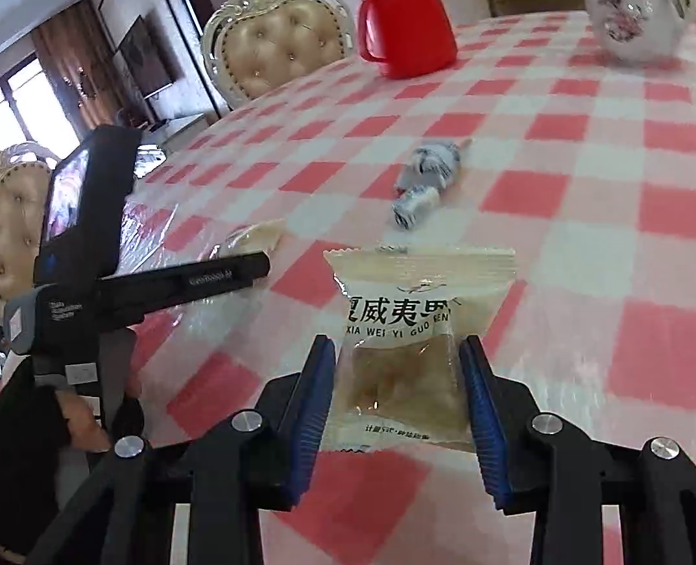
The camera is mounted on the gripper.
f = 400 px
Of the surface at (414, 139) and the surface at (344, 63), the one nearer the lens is the surface at (414, 139).
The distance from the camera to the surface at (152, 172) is 73.0 centimetres.
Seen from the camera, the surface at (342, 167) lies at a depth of 39.4 centimetres.
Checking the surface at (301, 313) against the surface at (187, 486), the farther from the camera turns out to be the surface at (301, 313).
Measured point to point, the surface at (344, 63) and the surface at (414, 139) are 60.1 centimetres apart.
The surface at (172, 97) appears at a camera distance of 325.5 centimetres.
